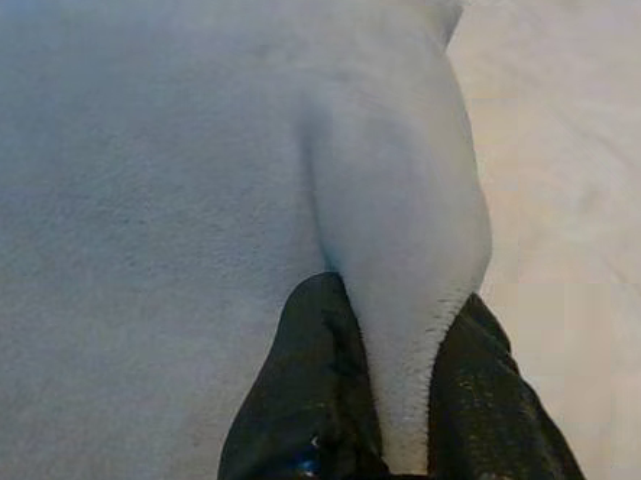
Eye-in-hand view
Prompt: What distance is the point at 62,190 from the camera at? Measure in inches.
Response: around 4.4 in

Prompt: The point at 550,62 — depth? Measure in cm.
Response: around 58.4 cm

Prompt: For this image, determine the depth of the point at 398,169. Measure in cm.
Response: around 9.5 cm

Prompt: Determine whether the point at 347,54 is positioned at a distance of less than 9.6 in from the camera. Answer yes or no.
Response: yes

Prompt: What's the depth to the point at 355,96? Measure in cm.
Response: around 11.3 cm

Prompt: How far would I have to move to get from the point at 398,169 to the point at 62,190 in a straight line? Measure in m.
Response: around 0.063 m

